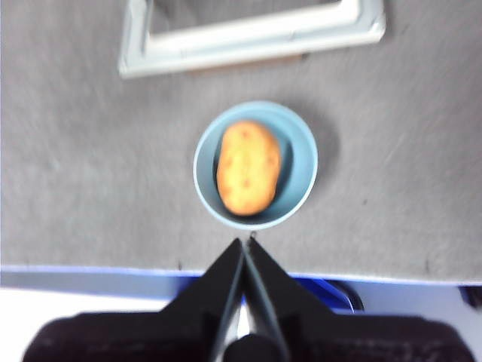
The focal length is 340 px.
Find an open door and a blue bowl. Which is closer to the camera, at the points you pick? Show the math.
Open door: at (256, 34), depth ≈ 37.3 cm
Blue bowl: at (297, 136), depth ≈ 32.8 cm
Compare the depths: 32.8 < 37.3
Closer to the camera: blue bowl
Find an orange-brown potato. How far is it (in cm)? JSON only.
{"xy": [248, 168], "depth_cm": 30.5}
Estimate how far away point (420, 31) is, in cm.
34.6
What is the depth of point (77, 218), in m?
0.429
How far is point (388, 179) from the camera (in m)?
0.330
